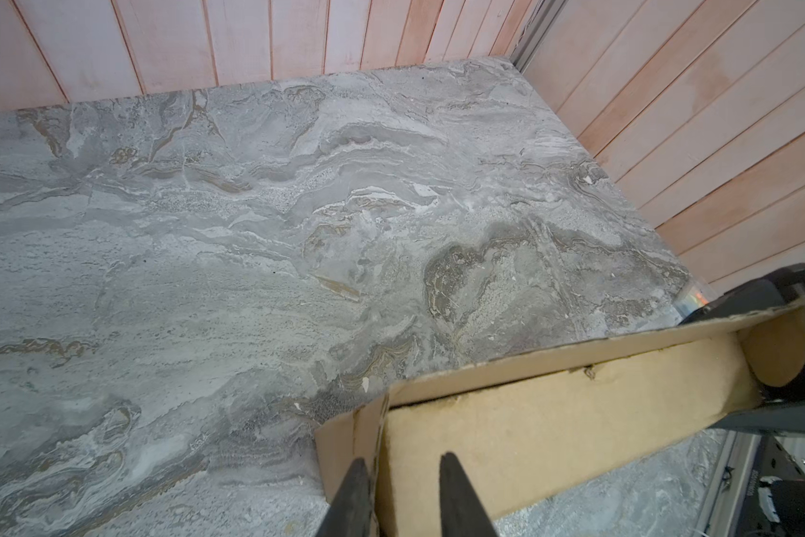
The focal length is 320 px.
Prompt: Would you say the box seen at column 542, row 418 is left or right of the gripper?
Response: Right

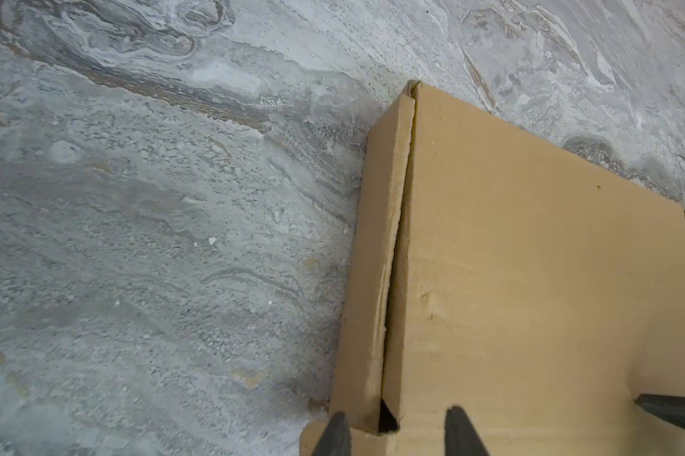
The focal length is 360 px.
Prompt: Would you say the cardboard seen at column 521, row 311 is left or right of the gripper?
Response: Right

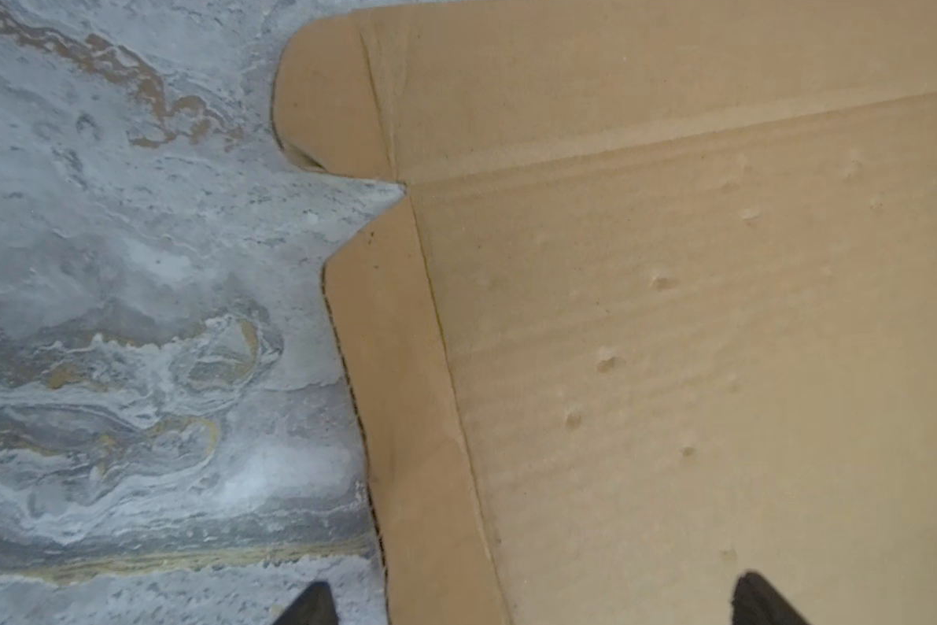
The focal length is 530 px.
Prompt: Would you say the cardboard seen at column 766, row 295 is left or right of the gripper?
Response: Right

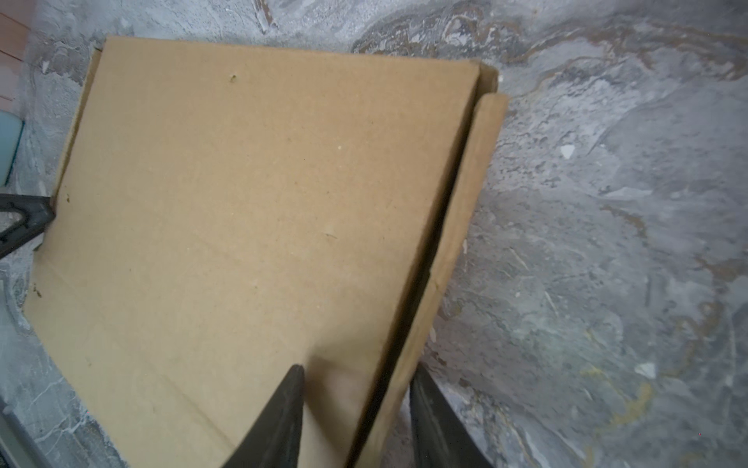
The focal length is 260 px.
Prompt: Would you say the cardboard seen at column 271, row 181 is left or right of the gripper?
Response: Left

